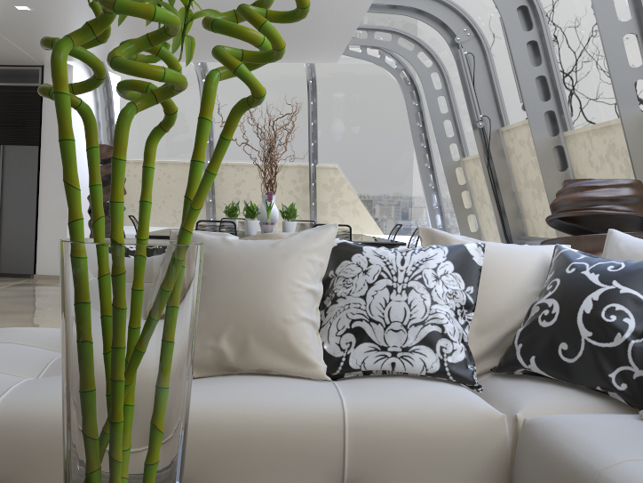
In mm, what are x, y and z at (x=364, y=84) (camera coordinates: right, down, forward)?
(607, -2203, 10999)

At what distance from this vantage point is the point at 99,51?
9.64m

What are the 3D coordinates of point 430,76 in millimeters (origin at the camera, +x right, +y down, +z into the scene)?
(1314, -1983, 9391)

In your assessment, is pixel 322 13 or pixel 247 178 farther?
pixel 247 178

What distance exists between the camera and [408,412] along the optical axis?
218cm

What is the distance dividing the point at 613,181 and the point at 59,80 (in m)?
3.48

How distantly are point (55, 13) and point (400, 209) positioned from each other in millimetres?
5587

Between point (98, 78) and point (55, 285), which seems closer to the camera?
point (98, 78)

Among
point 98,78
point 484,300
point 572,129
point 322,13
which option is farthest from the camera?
point 322,13

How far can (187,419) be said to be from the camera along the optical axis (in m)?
1.15

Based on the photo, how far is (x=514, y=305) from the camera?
2.68m

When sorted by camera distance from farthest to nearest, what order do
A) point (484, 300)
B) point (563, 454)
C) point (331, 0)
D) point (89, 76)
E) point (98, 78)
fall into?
point (89, 76) → point (331, 0) → point (484, 300) → point (563, 454) → point (98, 78)

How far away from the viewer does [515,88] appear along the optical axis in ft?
24.0

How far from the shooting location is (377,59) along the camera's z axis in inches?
406

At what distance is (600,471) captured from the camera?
5.62ft

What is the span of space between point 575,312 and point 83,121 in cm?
170

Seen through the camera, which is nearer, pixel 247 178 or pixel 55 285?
pixel 55 285

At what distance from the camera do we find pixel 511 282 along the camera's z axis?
2.71 meters

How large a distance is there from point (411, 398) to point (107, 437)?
4.29 ft

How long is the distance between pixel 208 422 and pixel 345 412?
368mm

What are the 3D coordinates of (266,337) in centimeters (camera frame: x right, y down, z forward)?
(-17, 29, 245)

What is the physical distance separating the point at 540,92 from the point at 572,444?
198 inches

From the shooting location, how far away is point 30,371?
2565 millimetres
